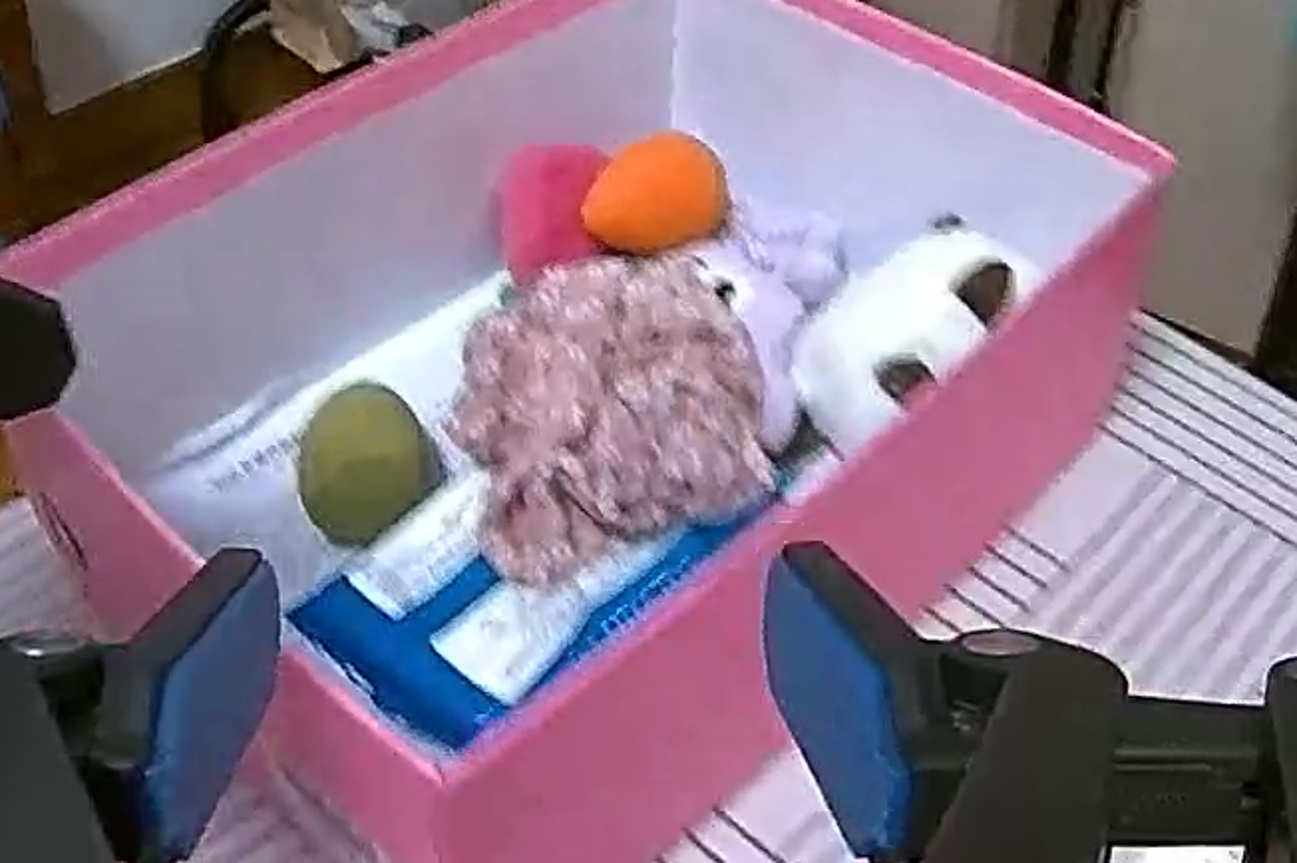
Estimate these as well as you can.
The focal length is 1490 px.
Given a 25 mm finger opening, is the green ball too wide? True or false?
true
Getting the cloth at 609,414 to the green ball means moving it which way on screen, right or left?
left
